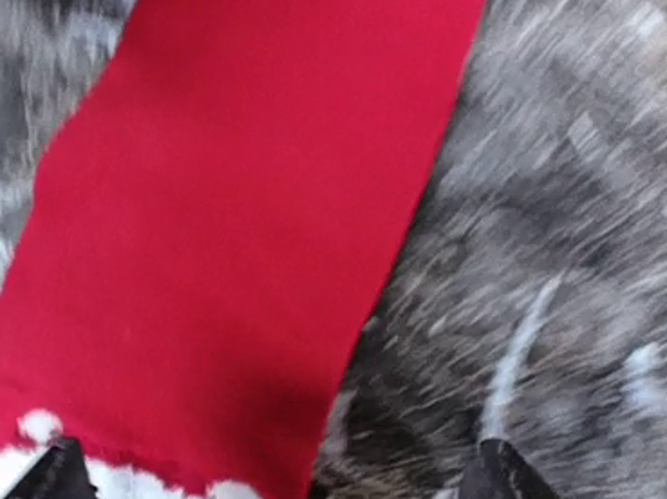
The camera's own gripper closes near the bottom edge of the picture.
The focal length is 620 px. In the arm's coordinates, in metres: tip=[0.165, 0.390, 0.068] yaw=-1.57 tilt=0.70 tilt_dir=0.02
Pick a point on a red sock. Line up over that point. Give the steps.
Red sock: at (230, 187)
Where the gripper would land: (286, 420)
Gap right in the picture ≈ -0.012 m
Gap up in the picture ≈ 0.050 m
Picture right, in the arm's axes = (cos(yaw), sin(yaw)) = (cos(-1.57), sin(-1.57)) = (0.001, -1.000)
Picture up, in the arm's axes = (-sin(yaw), cos(yaw)) = (1.000, 0.001)
Move = gap right * picture right + gap up * picture up = -0.012 * (0.001, -1.000) + 0.050 * (1.000, 0.001) = (0.050, 0.012) m
New position = tip + move = (0.165, 0.390) + (0.050, 0.012) = (0.215, 0.402) m
Length of the move = sqrt(0.050^2 + 0.012^2) = 0.051 m
Lined up before moving (within 0.02 m)? 0.051 >= 0.02, so no
